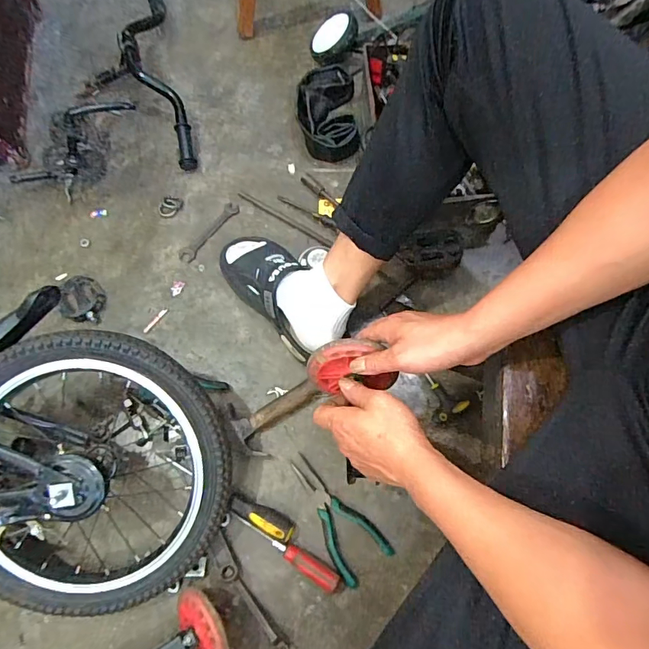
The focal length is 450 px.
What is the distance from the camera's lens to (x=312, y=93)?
33.62 inches

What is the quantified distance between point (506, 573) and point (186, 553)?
443mm

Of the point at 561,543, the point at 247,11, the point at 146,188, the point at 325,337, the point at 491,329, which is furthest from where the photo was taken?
the point at 247,11

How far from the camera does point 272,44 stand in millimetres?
978

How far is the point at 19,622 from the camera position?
2.087 ft

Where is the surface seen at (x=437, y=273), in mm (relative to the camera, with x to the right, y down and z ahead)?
(196, -88, 779)

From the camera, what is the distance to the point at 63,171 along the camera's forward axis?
83.6cm

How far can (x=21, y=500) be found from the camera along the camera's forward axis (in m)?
0.554

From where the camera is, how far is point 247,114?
0.918 metres

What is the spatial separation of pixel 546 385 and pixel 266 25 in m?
0.973

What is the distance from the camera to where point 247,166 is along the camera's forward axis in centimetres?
88.1

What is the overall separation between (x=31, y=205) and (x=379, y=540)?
0.855m

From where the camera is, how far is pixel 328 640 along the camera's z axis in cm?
61.7

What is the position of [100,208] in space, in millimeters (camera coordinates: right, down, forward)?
(-423, -218, 844)

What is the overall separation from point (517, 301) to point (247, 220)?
1.911 feet

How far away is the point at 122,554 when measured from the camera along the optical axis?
653mm

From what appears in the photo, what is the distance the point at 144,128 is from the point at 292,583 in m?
0.874

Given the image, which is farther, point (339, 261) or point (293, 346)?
point (293, 346)

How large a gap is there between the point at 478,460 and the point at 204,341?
0.484 meters

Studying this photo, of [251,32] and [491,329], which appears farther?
[251,32]

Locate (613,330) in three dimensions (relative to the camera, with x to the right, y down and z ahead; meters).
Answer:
(0.236, 0.005, 0.365)

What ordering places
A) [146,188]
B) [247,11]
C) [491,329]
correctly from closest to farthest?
[491,329], [146,188], [247,11]
